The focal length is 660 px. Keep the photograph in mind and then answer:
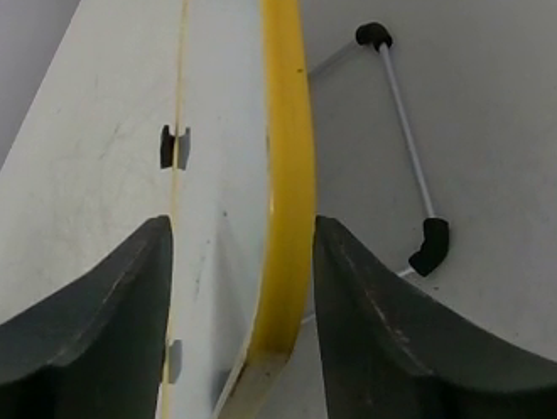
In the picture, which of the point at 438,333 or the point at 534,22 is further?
the point at 534,22

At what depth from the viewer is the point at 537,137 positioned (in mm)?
280

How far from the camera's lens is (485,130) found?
300 millimetres

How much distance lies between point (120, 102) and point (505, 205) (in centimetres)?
41.0

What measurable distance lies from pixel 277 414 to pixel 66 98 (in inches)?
19.66

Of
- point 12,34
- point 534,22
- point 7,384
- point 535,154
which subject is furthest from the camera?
point 12,34

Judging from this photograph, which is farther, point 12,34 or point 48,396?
point 12,34

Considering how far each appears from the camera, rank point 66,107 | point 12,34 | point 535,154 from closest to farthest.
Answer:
point 535,154
point 66,107
point 12,34

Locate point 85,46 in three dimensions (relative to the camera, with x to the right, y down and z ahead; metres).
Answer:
(-0.220, -0.185, 0.728)

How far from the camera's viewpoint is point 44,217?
0.622m

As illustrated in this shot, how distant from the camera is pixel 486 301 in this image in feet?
0.886

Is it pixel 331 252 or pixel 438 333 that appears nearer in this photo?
pixel 438 333

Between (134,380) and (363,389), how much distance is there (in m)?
0.040

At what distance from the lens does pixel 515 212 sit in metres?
0.275

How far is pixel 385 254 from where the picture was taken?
1.028 feet

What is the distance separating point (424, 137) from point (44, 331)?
0.264 metres

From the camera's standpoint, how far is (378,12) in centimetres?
38.4

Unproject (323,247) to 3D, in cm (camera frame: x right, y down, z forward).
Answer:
(0.9, 0.8, 14.1)

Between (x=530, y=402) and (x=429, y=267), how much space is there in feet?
0.824

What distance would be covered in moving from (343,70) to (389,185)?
0.092 metres

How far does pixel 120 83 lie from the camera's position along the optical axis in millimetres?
614

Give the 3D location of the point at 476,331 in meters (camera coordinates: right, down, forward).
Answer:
(0.027, 0.017, 0.094)

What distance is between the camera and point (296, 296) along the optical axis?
11.0 centimetres
